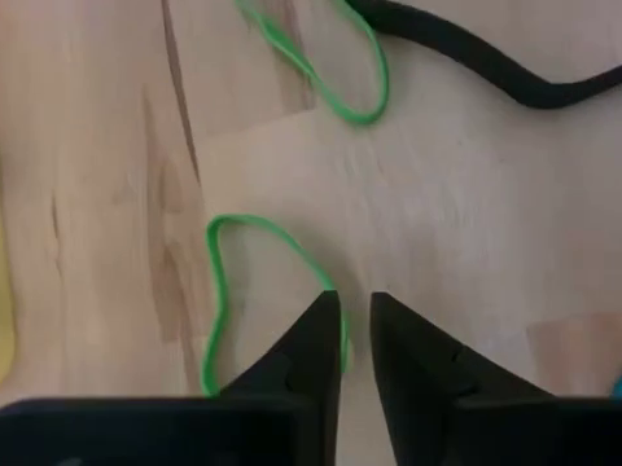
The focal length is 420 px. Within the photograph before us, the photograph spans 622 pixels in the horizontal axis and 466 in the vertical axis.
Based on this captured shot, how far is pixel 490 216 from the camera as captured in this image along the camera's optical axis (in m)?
0.12

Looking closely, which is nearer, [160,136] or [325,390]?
[325,390]

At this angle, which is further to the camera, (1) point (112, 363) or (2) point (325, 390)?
(1) point (112, 363)

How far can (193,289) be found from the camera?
5.39 inches

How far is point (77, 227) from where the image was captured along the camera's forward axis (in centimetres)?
14.7

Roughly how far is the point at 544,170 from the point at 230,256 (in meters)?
0.10

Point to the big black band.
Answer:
(535, 92)

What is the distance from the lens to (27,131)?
0.15 m

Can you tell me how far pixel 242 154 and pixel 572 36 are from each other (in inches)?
4.20

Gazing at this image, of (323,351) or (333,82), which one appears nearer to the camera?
(323,351)

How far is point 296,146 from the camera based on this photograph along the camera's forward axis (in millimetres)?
136

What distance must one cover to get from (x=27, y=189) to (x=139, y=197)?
0.147ft

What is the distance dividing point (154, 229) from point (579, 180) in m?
0.13

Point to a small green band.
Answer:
(268,291)

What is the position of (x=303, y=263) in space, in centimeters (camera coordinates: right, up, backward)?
(-0.2, -0.9, -13.1)

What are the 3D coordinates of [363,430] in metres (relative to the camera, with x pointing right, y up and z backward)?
(0.016, -0.058, -0.122)

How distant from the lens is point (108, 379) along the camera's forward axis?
13.9 centimetres

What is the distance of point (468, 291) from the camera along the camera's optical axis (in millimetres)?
121

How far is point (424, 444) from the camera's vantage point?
2.66 inches
